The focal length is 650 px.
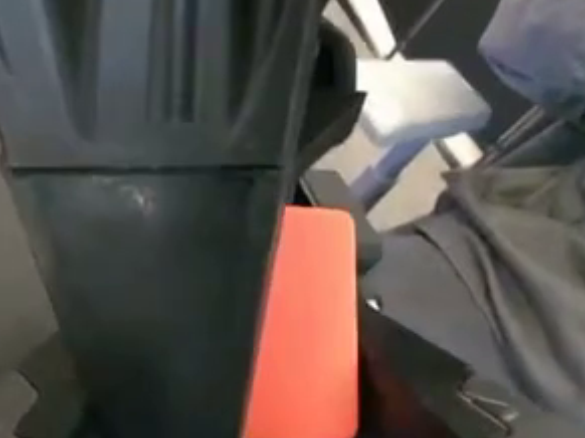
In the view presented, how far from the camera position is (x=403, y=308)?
65.7 cm

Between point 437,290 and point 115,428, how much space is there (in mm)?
637

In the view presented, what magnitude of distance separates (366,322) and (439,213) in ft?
2.256

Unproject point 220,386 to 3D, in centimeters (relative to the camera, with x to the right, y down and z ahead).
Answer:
(-0.7, 1.6, 6.2)

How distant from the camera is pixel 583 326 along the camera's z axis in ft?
2.090

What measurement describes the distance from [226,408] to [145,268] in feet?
0.054

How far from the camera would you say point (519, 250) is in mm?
687

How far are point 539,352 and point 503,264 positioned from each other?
0.090m

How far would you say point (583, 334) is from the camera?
63.4 cm

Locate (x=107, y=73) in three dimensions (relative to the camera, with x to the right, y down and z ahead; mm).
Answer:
(-16, -13, 55)

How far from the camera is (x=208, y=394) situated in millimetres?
62

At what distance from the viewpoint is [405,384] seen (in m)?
0.076

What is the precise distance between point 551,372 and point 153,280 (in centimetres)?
64.0

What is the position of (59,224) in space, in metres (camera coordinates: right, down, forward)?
(-0.021, 0.000, 0.055)

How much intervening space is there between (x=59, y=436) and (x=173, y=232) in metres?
0.022

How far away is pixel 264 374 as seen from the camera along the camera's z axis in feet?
0.253

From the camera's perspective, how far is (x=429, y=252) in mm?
719

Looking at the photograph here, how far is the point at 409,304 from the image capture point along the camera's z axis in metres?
0.660
